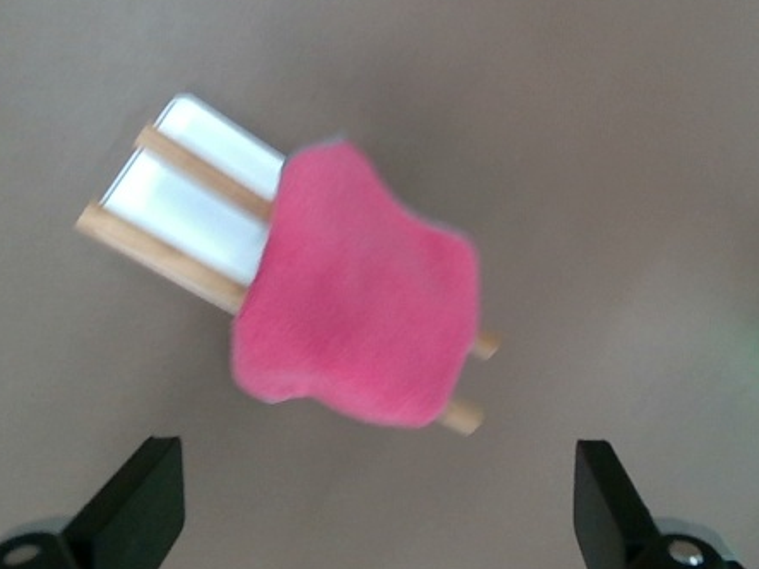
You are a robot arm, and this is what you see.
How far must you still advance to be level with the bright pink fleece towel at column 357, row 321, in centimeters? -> Looks like 18cm.
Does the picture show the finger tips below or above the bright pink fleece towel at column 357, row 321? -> In the picture, the finger tips are below the bright pink fleece towel at column 357, row 321.
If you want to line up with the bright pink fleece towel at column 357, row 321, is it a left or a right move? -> My answer: left.
